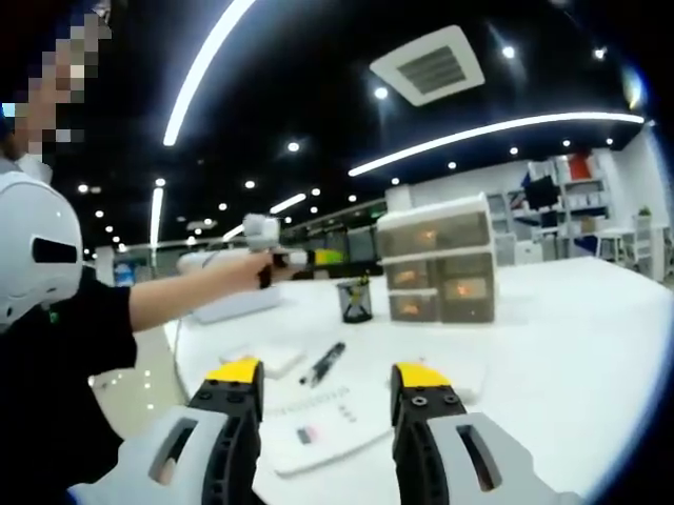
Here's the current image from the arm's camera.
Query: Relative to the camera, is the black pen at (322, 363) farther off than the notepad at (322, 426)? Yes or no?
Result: yes
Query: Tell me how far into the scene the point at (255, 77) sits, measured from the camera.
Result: 163.9 cm
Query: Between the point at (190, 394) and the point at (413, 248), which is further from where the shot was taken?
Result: the point at (413, 248)
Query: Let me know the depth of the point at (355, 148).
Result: 353.3 cm
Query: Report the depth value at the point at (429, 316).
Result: 39.6 cm
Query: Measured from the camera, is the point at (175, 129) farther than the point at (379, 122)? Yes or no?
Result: no
